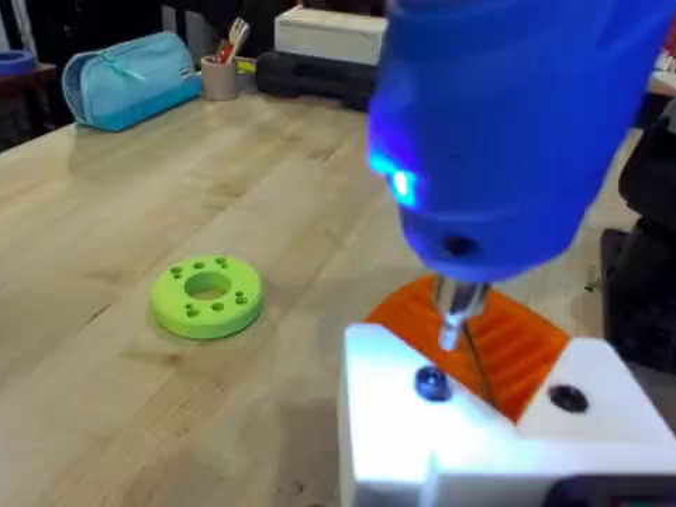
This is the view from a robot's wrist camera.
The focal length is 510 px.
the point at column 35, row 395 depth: 33.6 centimeters
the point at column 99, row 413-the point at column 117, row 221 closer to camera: the point at column 99, row 413
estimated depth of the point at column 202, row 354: 37.9 centimeters
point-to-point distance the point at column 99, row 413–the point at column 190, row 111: 56.0 centimeters
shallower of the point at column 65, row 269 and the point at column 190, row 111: the point at column 65, row 269
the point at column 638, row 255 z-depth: 42.0 centimeters
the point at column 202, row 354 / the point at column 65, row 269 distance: 16.9 centimeters
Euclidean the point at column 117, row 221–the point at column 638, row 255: 47.7 centimeters
